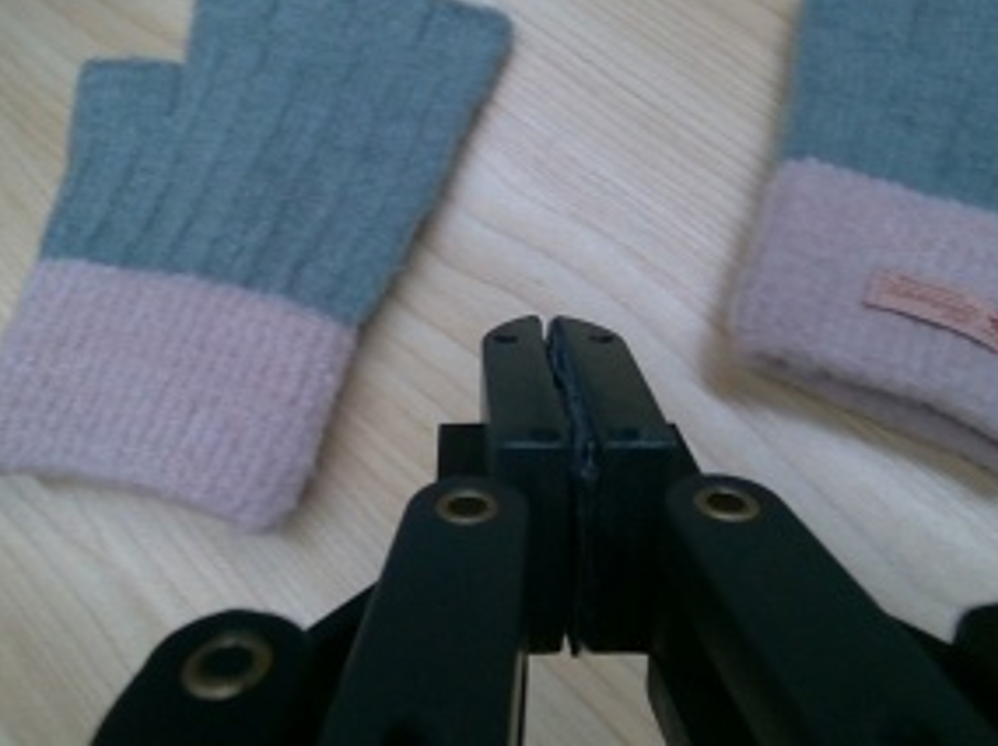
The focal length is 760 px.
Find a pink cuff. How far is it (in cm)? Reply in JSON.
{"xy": [919, 309], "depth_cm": 16.6}
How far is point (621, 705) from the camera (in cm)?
16.1
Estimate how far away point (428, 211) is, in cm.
19.9
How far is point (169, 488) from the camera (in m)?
0.17
